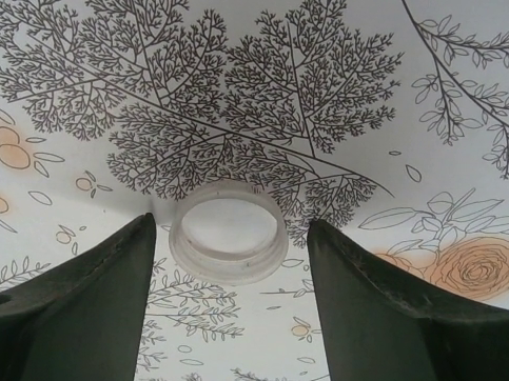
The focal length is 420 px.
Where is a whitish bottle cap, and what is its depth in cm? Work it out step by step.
Pixel: (229, 231)
Edge pixels: (170, 233), (286, 233)
Size in pixels = 286 − 170 = 116 px
Real size ≈ 4.3 cm
Distance from the camera = focal length × real size / size in pixels = 420 × 4.3 / 116 = 15.6 cm
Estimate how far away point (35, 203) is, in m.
0.15
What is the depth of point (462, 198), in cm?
14.6
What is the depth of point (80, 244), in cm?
16.1
